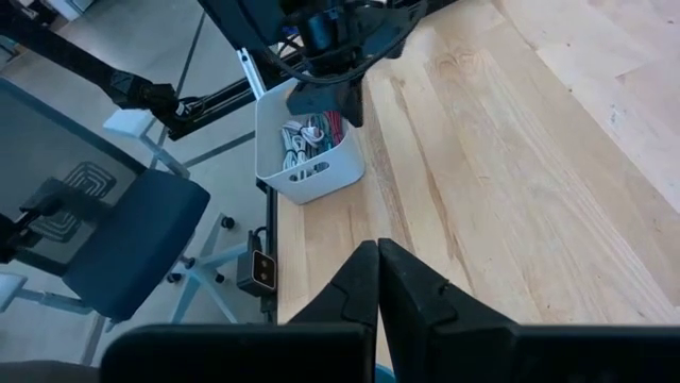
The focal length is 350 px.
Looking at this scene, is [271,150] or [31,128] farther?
[31,128]

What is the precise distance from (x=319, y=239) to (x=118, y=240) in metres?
1.06

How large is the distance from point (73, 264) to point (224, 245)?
642 mm

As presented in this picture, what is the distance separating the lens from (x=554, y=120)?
0.40 metres

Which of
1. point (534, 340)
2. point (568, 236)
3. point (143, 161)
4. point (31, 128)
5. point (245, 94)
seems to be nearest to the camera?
point (534, 340)

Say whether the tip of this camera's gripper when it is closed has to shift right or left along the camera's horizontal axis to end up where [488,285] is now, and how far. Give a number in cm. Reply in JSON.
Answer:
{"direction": "right", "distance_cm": 13.5}

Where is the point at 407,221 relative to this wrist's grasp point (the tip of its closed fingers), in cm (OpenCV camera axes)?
(7.0, 1.5, 30.8)

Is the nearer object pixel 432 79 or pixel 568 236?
pixel 568 236

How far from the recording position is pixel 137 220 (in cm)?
121.2

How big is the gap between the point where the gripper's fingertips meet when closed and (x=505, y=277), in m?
0.28

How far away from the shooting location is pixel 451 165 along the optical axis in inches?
17.03

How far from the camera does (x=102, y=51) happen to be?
15.396ft

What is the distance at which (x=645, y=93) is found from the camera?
373 mm

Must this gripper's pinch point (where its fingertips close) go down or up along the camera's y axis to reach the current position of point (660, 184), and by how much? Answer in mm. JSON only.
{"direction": "up", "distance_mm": 27}

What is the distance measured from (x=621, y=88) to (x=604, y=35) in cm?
9.8

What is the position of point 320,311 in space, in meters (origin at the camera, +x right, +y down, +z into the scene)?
(-0.004, 0.021, 0.061)

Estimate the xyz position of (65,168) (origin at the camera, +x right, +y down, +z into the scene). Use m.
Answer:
(-0.977, -0.090, 1.200)

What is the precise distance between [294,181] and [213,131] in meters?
2.21

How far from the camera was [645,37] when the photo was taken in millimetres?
409

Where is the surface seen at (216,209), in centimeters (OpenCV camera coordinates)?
(-71.0, 8.6, 194.4)

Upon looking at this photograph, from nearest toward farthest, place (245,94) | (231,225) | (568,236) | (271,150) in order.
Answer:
(568,236) < (271,150) < (245,94) < (231,225)

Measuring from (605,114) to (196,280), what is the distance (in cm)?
161.5

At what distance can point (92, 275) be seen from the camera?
1.14 m

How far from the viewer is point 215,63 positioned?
2.89 metres

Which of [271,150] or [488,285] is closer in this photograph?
[488,285]

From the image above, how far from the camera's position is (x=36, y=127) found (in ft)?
3.66

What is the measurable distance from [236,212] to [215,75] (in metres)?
1.47
